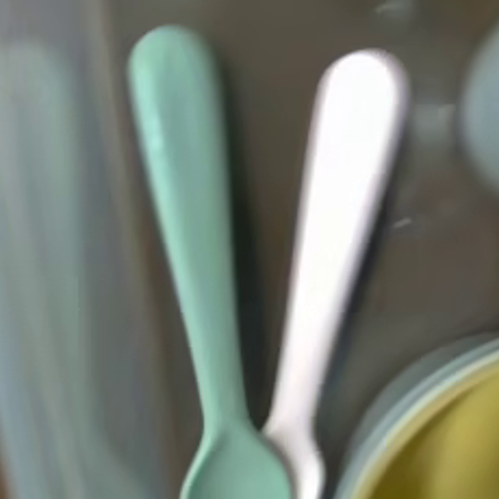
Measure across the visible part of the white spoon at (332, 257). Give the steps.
Actual span ≈ 12.0 cm
Opposite edges: (292, 473), (371, 51)
Span in pixels = √((371 - 292)² + (473 - 51)²) = 429 px
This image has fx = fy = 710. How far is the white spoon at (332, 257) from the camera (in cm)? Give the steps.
Depth = focal length · actual span / span in pixels = 710 · 12.0 / 429 = 19.9 cm
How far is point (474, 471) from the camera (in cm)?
20.9
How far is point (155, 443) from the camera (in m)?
0.212
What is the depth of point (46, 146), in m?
0.190
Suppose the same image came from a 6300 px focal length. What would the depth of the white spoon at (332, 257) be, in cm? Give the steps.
Depth = focal length · actual span / span in pixels = 6300 · 12.0 / 429 = 176.2 cm
